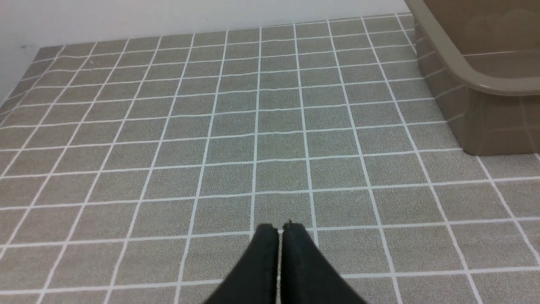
the spot at pixel <26, 275> observed depth (cm): 27.1
the spot at pixel <260, 251> depth (from camera) (cm): 9.5
extra camera distance the spot at pixel <282, 13> compared to the spot at pixel <177, 228> (cm): 25.8
the box @ <476, 84> observed depth (cm): 25.4
the spot at pixel <195, 178>/the spot at pixel <173, 83> closer to camera: spot at pixel <195, 178>
